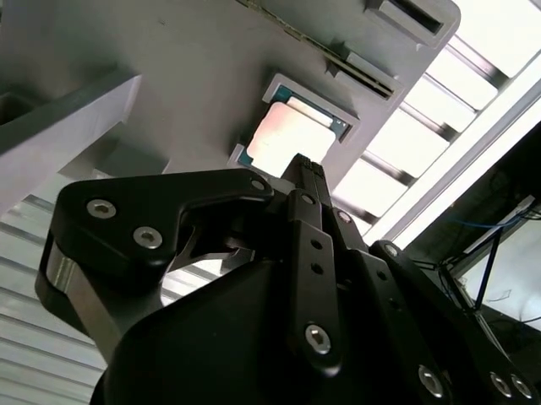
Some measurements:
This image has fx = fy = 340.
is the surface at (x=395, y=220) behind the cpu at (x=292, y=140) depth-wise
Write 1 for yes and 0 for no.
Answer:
1
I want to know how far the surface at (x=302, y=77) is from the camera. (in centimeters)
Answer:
19.3 centimeters.
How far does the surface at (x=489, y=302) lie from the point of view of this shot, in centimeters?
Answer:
131.5 centimeters.
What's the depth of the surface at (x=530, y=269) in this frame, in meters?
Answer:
1.211 meters.
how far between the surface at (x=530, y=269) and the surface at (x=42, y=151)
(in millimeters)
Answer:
1529 millimeters.
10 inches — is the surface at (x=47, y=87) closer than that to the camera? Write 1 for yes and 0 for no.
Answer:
1
